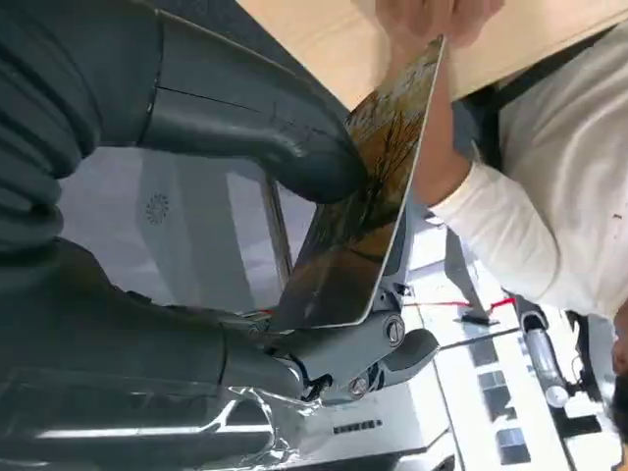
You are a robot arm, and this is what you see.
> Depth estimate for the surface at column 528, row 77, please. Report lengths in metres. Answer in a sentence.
In this image, the depth of the surface at column 528, row 77 is roughly 0.709 m.
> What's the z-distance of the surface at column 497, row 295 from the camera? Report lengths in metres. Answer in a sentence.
The distance from the camera to the surface at column 497, row 295 is 3.539 m.
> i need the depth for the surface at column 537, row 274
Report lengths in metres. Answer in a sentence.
From the viewpoint of this photo, the surface at column 537, row 274 is 0.654 m away.
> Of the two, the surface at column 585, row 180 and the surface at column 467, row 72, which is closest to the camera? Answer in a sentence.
Looking at the surface at column 585, row 180 and the surface at column 467, row 72, what sits nearer the lens is the surface at column 467, row 72.
